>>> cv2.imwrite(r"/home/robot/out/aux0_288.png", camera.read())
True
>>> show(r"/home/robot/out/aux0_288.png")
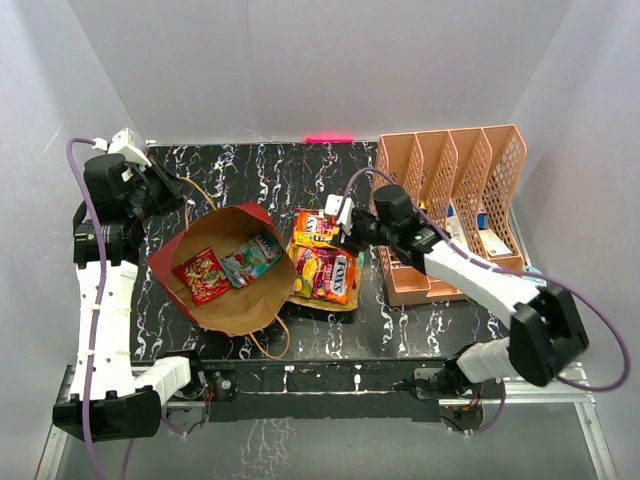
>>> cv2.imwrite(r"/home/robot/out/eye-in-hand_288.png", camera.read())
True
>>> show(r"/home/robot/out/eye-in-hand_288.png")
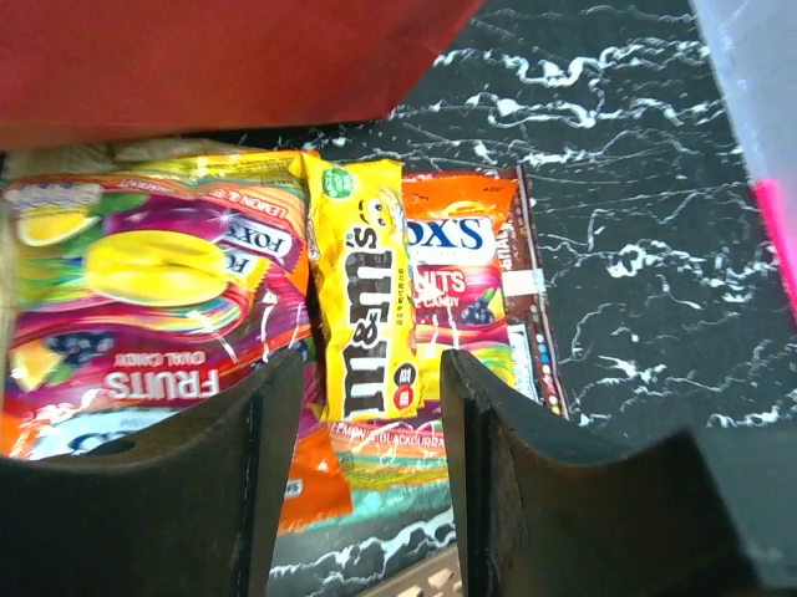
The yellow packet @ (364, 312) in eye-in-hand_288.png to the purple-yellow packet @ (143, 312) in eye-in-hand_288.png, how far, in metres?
0.086m

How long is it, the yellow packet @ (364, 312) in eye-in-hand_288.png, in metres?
0.114m

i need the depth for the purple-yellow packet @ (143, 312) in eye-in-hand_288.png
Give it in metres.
0.187m

